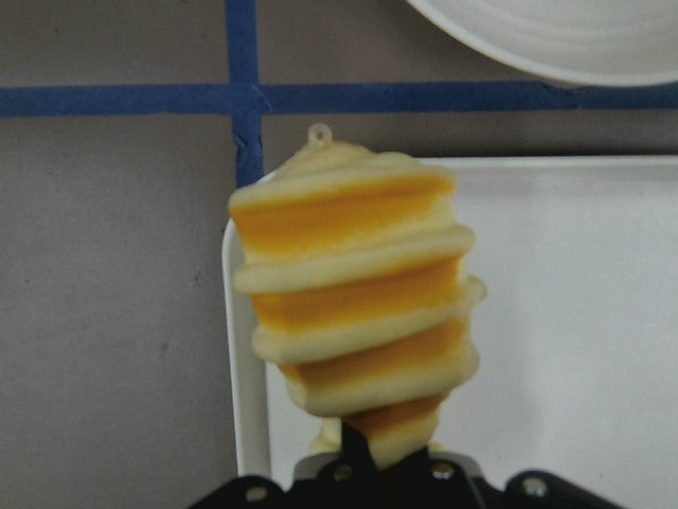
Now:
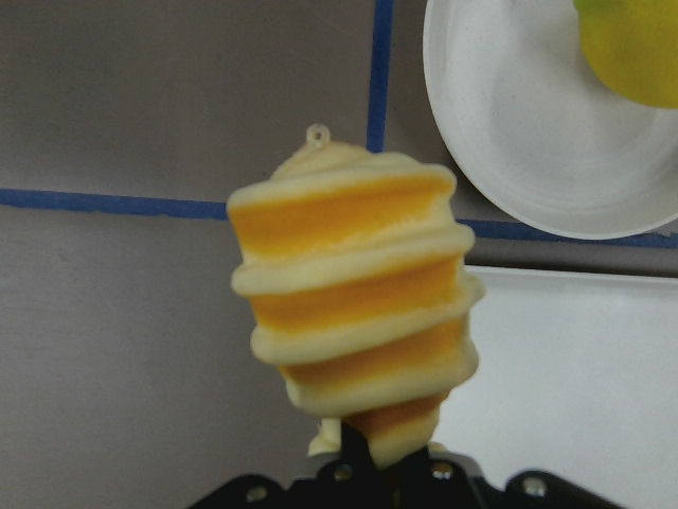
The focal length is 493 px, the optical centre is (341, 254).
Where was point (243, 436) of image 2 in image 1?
[105, 448]
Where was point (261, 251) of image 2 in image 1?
moved
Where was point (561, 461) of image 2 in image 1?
[597, 463]
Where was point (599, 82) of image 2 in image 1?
out of view
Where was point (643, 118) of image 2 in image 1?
out of view
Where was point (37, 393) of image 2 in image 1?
out of view
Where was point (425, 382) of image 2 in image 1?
moved
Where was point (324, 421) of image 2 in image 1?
moved
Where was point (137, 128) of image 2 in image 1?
out of view
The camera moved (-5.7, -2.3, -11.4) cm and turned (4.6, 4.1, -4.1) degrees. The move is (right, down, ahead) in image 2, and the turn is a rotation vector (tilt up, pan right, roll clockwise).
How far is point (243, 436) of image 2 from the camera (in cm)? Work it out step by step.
Same point in image 1: (105, 448)
Lens distortion: small
Corrected for the turn = (105, 448) rotated by (-4.6, -4.1, 4.1) degrees = (35, 484)
Shift in x = 35 - 243 = -208 px
Pixels from centre = 35 - 341 = -306 px
Depth = (focal length · move right - pixels from centre · move ahead) / shift = (493 · (-5.7) - (-306) · (-11.4)) / (-208) = (-2810.1 - 3488.4) / (-208) = -6298.5 / (-208) = 30.3 cm
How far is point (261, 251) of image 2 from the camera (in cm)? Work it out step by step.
Same point in image 1: it moved, so can't triangulate
Depth ≈ 11.5 cm
